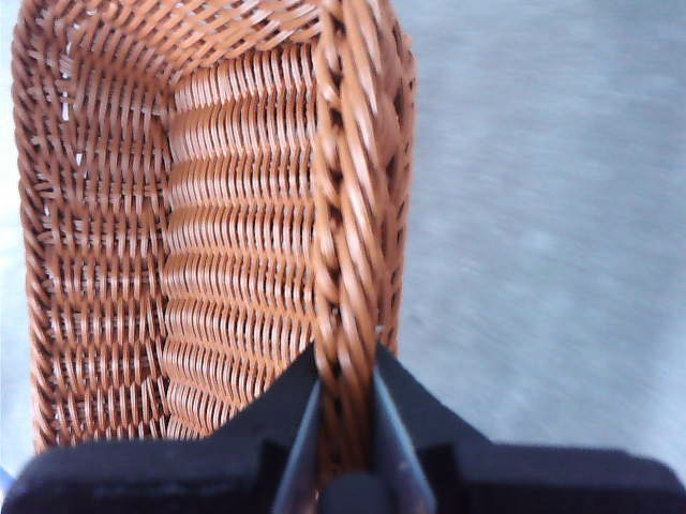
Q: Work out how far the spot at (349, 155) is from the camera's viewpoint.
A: About 10.8 cm.
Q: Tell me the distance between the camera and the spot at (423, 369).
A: About 28.2 cm.
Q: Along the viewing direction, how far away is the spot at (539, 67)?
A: About 28.2 cm.
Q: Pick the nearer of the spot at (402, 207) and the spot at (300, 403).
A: The spot at (300, 403).
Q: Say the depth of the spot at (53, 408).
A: About 21.9 cm.
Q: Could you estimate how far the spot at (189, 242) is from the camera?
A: About 24.1 cm.
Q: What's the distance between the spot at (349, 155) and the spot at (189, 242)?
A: About 15.6 cm.
